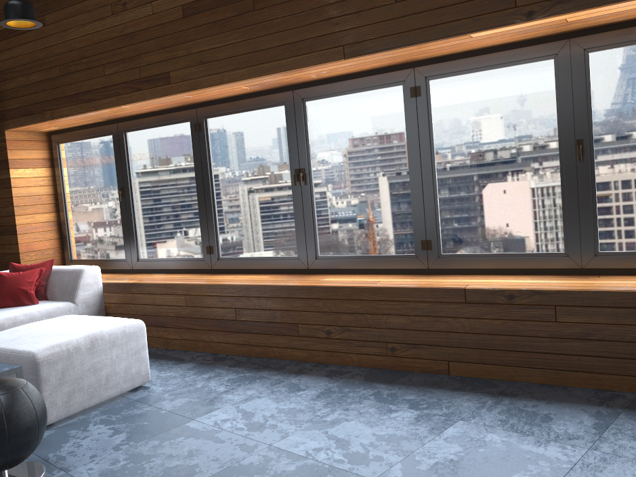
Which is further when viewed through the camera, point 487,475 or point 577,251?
point 577,251

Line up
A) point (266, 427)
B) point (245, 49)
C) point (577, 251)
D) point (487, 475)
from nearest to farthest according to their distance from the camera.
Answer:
point (487, 475) < point (266, 427) < point (577, 251) < point (245, 49)

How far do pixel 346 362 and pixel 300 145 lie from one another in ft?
5.35

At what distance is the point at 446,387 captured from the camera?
340cm

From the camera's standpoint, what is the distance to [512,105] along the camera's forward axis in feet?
12.1

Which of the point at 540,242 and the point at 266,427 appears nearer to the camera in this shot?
the point at 266,427

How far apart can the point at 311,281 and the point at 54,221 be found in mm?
3181

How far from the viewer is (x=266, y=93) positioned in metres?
4.59

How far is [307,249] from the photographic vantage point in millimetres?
4558

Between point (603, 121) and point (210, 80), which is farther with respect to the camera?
point (210, 80)

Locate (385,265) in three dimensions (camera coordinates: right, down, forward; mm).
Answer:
(477, 188, 4239)

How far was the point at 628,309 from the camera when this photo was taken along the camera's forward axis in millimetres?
3073

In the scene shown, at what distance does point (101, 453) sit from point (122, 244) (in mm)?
2995

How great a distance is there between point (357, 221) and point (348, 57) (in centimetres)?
118

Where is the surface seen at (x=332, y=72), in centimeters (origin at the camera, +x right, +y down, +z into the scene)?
(10, -114, 410)

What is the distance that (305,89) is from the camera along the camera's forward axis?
4.40 metres

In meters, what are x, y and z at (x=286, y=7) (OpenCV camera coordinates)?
(-0.20, -1.50, 3.88)

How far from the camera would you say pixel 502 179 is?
3.78 metres

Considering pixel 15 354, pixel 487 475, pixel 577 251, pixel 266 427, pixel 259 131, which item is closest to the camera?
pixel 487 475

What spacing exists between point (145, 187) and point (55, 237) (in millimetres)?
1322

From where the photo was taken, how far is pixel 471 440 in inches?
107

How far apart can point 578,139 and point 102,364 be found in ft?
10.1

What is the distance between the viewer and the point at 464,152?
3878 mm
